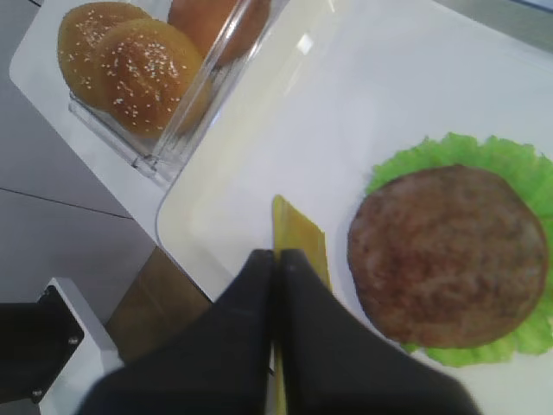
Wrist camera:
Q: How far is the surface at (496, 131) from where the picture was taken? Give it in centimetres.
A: about 24.5 centimetres
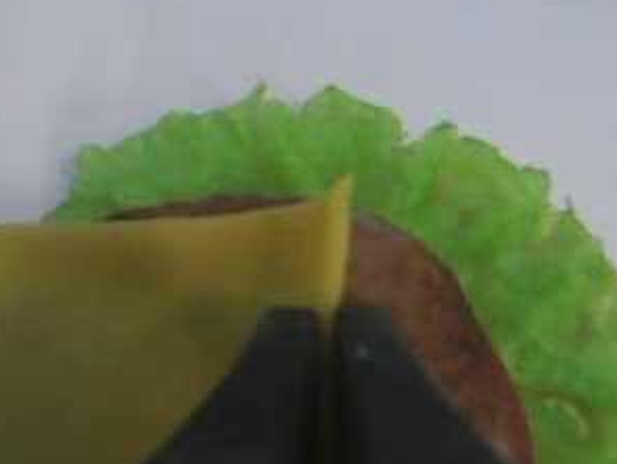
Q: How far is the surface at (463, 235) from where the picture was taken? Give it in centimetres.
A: about 16.8 centimetres
